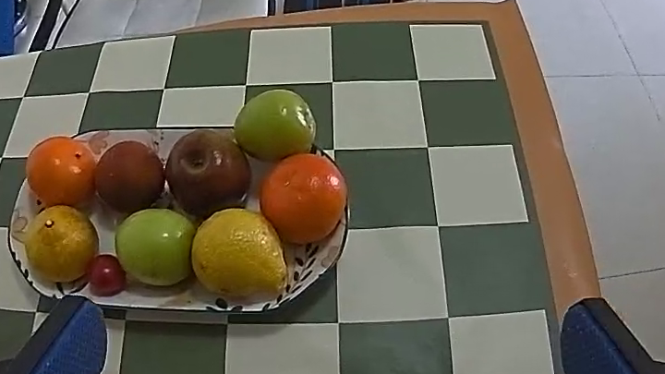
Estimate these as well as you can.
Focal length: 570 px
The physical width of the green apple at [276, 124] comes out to 0.061 m.
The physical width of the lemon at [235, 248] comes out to 0.059 m.
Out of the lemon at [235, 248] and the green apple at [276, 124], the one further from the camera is the green apple.
